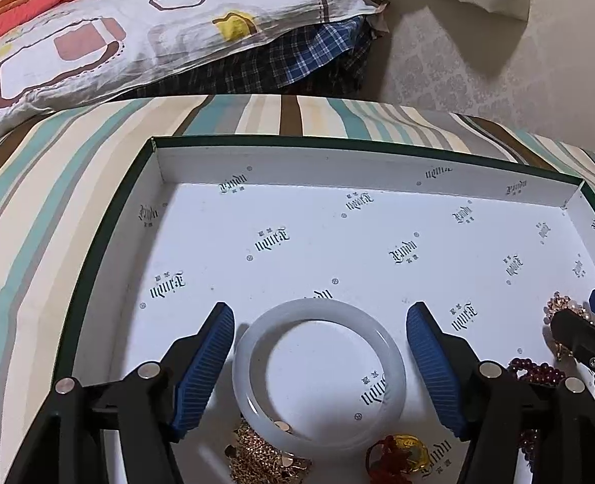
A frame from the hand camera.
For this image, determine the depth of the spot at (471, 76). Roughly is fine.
Roughly 0.63 m.
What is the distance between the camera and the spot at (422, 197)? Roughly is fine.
Around 0.19 m.
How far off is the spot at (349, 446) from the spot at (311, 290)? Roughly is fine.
Straight line: 0.07 m.
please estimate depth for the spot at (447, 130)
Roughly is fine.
Roughly 0.27 m.
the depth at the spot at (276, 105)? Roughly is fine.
About 0.27 m.
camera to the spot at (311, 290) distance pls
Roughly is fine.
The spot at (311, 290) sits about 0.15 m away.
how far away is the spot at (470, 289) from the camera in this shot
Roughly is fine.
That's 0.15 m.
